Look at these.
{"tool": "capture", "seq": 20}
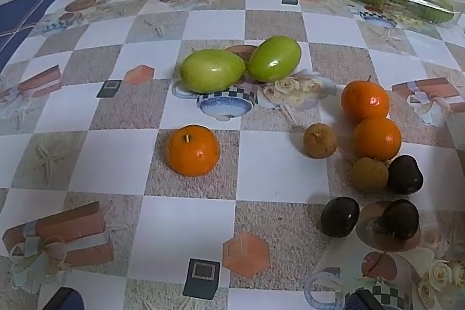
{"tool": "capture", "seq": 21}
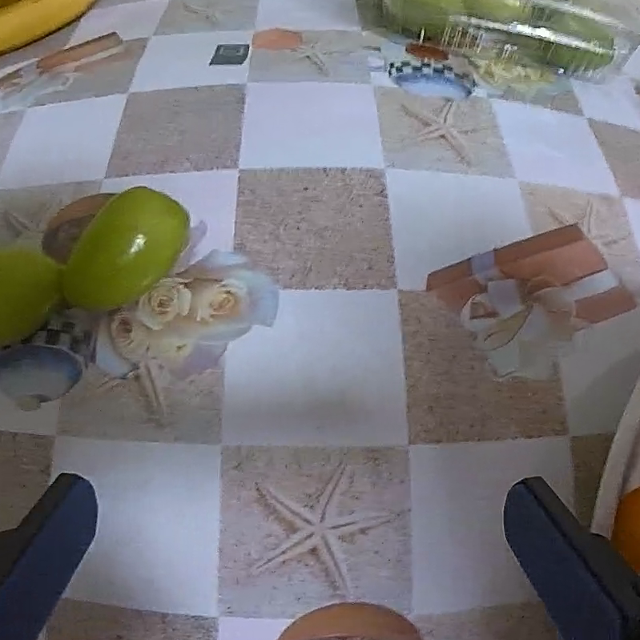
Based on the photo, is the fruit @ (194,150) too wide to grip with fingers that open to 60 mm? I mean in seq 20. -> Nope.
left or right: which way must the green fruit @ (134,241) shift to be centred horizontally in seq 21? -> right
